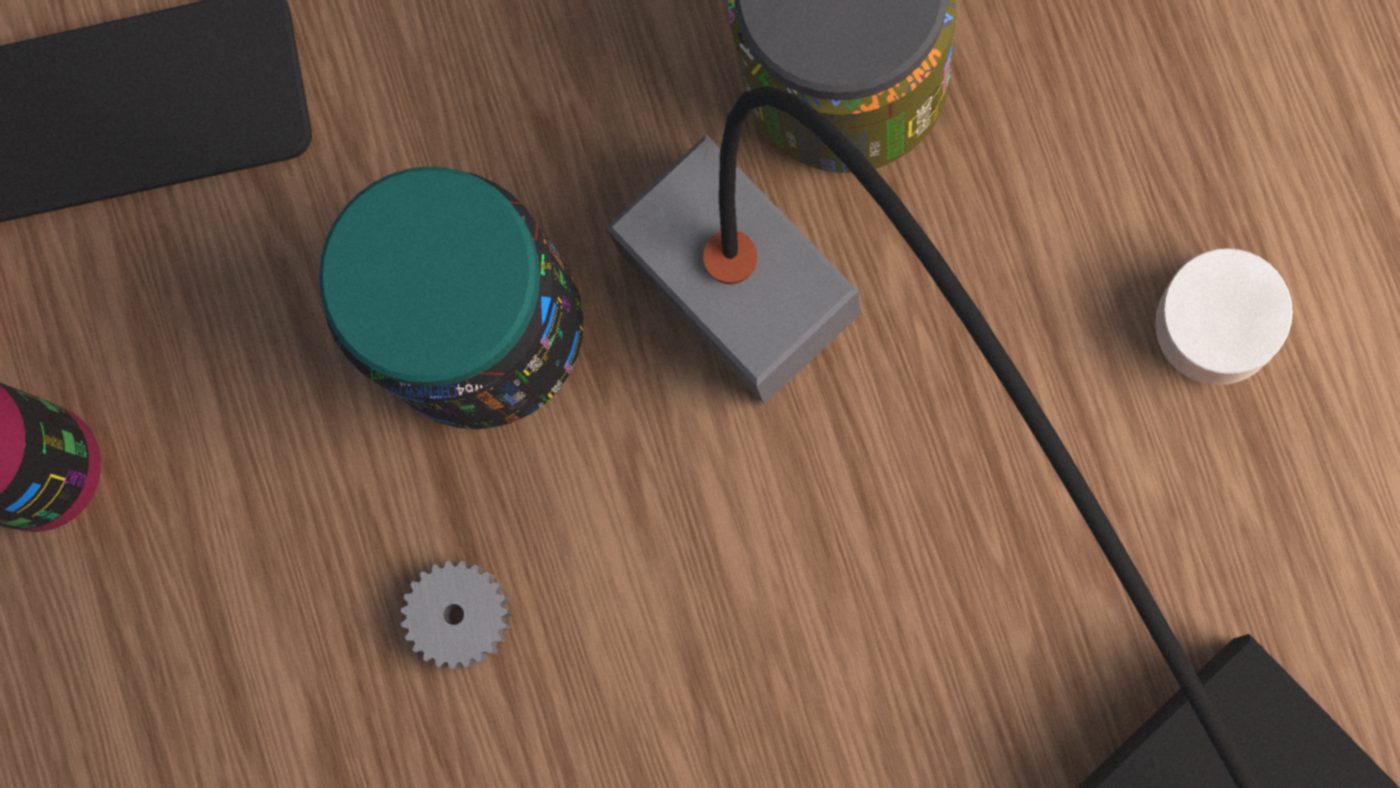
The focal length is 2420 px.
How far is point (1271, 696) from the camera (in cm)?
88.6
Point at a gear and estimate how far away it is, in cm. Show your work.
Location: (438, 606)
Opposite edges: (456, 564), (456, 669)
Apparent size = 669 − 564 = 105 px
Real size ≈ 4.1 cm
Depth = focal length × real size / apparent size = 2420 × 4.1 / 105 = 94.5 cm
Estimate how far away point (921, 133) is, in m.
0.956
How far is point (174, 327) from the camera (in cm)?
98.9
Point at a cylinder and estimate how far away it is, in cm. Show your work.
Location: (1223, 316)
Opposite edges: (1173, 365), (1271, 267)
Apparent size = √((1271 − 1173)² + (365 − 267)²) = 139 px
Real size ≈ 5.3 cm
Depth = focal length × real size / apparent size = 2420 × 5.3 / 139 = 92.3 cm
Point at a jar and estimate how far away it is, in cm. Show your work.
Location: (451, 297)
Opposite edges: (389, 390), (517, 201)
Apparent size = √((517 − 389)² + (390 − 201)²) = 228 px
Real size ≈ 8.4 cm
Depth = focal length × real size / apparent size = 2420 × 8.4 / 228 = 89.2 cm
